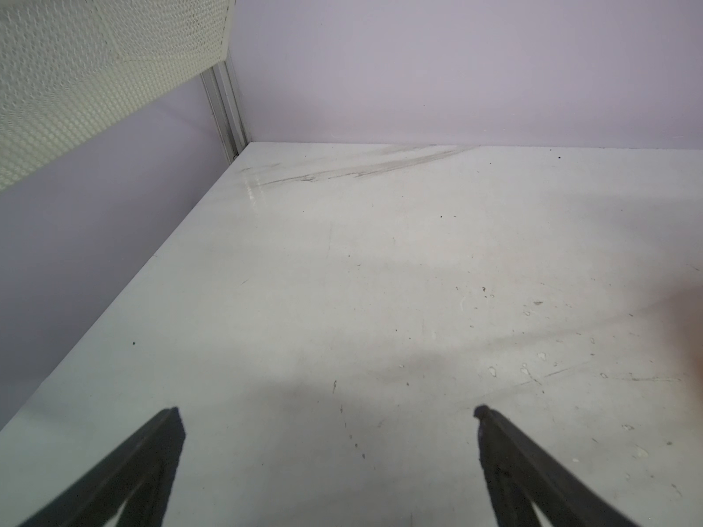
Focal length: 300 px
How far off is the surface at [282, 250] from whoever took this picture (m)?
0.273
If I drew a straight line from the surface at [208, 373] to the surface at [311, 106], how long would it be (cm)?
35.5
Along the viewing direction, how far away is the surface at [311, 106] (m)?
0.414
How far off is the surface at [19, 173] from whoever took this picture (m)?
0.114
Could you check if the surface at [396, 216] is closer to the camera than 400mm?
Yes
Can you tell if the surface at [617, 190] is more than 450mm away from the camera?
No
